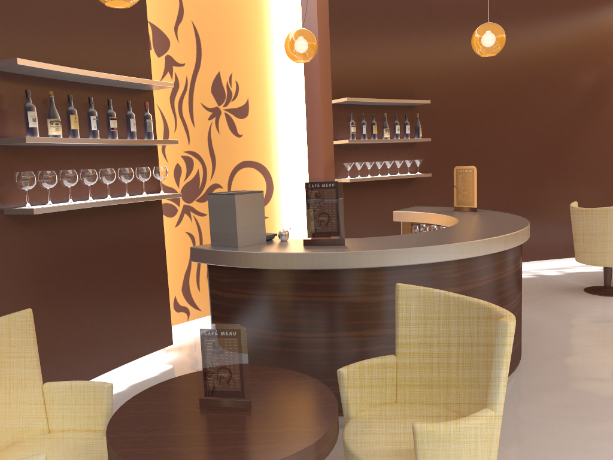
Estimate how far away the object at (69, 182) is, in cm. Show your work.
Edges: (67, 169), (71, 202)
Real size ≈ 22.2 cm
Size in the image = √((71 − 67)² + (202 − 169)²) = 33 px
Focal length ≈ 530 px
Depth = focal length × real size / size in the image = 530 × 22.2 / 33 = 356.5 cm
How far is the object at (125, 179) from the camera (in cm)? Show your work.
Edges: (125, 167), (125, 197)
Real size ≈ 22.2 cm
Size in the image = 197 − 167 = 30 px
Depth = focal length × real size / size in the image = 530 × 22.2 / 30 = 392.2 cm
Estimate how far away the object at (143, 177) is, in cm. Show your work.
Edges: (143, 166), (144, 195)
Real size ≈ 22.4 cm
Size in the image = √((144 − 143)² + (195 − 166)²) = 29 px
Depth = focal length × real size / size in the image = 530 × 22.4 / 29 = 409.4 cm
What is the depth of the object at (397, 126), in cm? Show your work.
Edges: (396, 114), (396, 139)
Real size ≈ 29.7 cm
Size in the image = 139 − 114 = 25 px
Depth = focal length × real size / size in the image = 530 × 29.7 / 25 = 629.6 cm
